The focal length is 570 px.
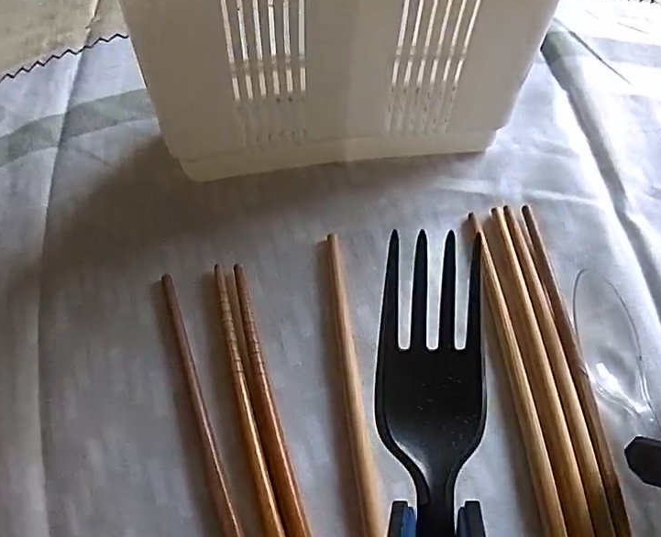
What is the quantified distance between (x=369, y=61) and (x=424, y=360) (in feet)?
0.348

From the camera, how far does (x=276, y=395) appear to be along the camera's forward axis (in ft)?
0.613

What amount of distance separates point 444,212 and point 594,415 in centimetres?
9.8

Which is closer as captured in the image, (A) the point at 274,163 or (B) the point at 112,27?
(A) the point at 274,163

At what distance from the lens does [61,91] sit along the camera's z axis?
0.266 meters

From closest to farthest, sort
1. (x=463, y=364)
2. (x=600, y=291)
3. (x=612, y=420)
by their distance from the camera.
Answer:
(x=463, y=364), (x=612, y=420), (x=600, y=291)

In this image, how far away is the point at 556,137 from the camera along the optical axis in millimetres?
241

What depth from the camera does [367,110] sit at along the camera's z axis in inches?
8.06

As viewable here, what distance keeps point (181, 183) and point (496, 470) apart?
6.55 inches

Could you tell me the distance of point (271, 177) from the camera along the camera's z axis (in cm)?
23.0

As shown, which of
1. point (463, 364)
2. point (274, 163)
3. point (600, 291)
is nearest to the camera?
point (463, 364)

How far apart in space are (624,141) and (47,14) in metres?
0.347

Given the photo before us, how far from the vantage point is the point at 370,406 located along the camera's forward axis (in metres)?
0.184

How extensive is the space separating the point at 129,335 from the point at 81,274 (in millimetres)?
37

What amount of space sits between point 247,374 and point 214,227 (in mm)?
62

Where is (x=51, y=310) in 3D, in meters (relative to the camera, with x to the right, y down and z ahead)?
(-0.111, 0.011, 0.205)

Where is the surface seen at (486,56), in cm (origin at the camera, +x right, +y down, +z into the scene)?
(5.0, -7.6, 18.3)

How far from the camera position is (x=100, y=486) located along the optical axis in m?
0.173

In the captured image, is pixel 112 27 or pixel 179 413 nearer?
pixel 179 413

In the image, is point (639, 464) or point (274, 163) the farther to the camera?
point (274, 163)

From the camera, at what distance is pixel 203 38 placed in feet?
0.538

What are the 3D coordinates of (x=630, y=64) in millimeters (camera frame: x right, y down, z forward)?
(161, -125, 275)

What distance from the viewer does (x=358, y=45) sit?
6.88 inches
